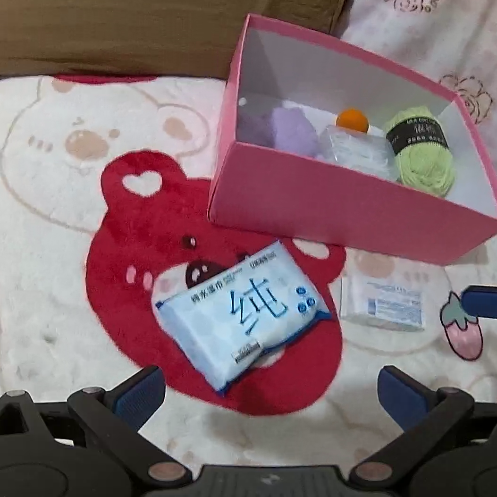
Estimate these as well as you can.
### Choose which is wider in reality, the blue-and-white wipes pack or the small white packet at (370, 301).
The blue-and-white wipes pack.

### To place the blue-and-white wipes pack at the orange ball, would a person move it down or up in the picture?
Up.

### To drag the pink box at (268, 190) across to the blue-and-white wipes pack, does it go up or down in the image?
Down.

